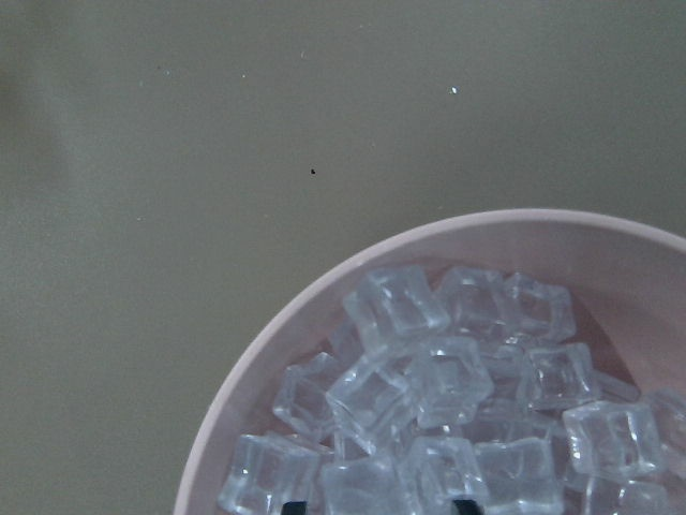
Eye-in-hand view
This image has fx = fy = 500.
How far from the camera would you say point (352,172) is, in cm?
24.8 centimeters
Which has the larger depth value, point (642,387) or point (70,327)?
point (70,327)
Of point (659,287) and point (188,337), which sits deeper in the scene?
point (188,337)
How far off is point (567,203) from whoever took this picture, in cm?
23.8 centimeters
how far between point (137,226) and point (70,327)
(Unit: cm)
6.0 centimeters
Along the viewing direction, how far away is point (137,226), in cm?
25.4 centimeters
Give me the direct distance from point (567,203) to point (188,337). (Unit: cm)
19.4 centimeters
